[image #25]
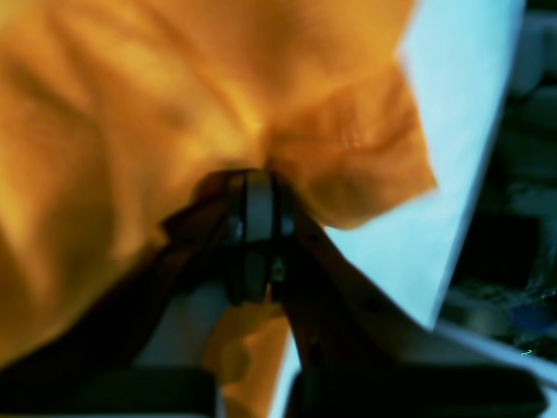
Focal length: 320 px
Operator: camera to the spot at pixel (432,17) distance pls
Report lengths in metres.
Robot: 0.226 m
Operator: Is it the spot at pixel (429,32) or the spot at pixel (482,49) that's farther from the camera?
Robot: the spot at pixel (482,49)
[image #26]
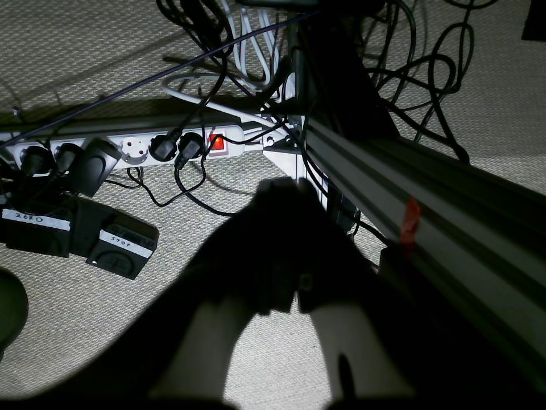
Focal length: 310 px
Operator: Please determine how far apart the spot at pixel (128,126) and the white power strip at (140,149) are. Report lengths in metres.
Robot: 0.040 m
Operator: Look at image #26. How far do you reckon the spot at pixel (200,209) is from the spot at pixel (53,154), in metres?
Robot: 0.241 m
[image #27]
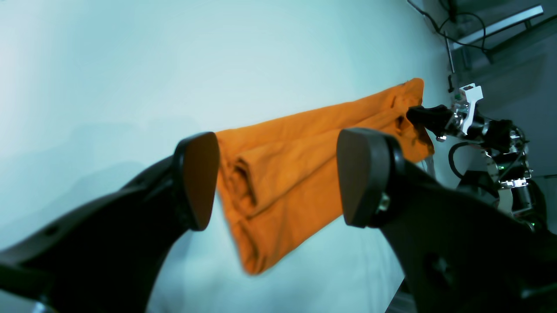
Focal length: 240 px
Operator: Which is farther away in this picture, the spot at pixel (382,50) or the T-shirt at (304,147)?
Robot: the spot at pixel (382,50)
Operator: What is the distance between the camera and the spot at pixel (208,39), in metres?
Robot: 0.265 m
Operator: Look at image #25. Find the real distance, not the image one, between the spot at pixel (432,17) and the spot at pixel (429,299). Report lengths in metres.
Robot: 0.225 m
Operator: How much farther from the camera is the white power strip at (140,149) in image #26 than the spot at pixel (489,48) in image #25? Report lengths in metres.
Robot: 0.204 m
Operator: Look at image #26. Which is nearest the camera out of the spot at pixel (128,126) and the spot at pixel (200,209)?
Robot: the spot at pixel (128,126)
